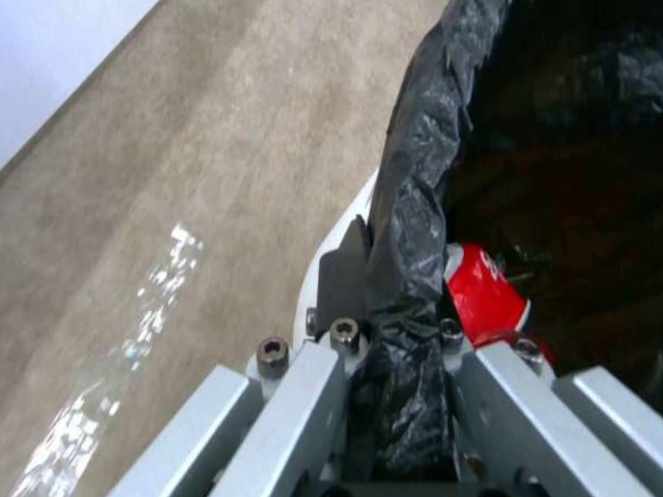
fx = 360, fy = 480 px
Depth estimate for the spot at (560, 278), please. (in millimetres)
232 mm
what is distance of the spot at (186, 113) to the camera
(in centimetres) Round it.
57 cm
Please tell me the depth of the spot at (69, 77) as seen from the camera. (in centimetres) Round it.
49 cm
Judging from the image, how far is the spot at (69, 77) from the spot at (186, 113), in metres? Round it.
0.15 m
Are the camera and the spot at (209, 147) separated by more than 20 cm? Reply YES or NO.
YES
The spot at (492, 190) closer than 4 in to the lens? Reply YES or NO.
NO
